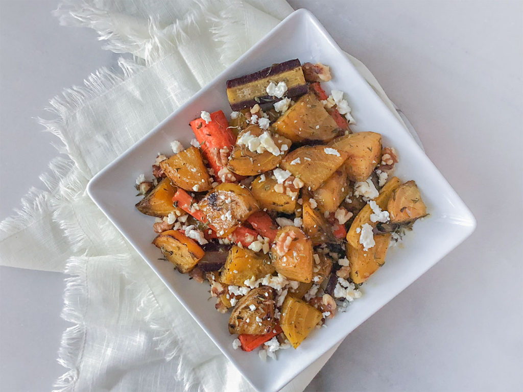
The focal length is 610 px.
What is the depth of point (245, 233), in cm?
40.4
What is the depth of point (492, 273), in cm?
49.2
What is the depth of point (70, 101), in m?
0.471
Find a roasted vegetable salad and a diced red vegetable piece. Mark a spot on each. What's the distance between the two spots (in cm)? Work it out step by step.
Roasted vegetable salad: at (278, 205), depth ≈ 39.9 cm
Diced red vegetable piece: at (214, 139), depth ≈ 40.4 cm
Offset across the image ≈ 6.1 cm
Depth offset = 40.4 − 39.9 = 0.5 cm
Straight-line distance = √(offset across the image² + depth offset²) = √(6.1² + 0.5²) = 6.1 cm
